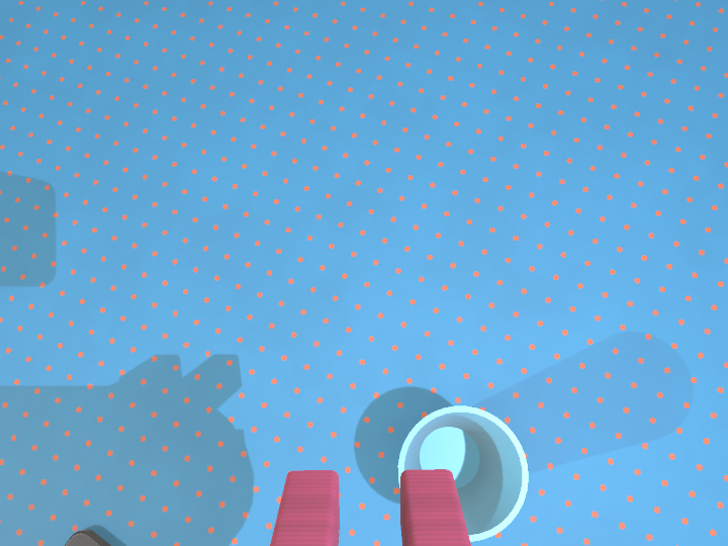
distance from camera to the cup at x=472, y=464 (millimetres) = 388
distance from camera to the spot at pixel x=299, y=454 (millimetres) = 401
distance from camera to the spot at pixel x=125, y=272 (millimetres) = 441
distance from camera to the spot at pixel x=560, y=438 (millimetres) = 391
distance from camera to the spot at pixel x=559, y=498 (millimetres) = 383
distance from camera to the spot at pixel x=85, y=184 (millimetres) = 460
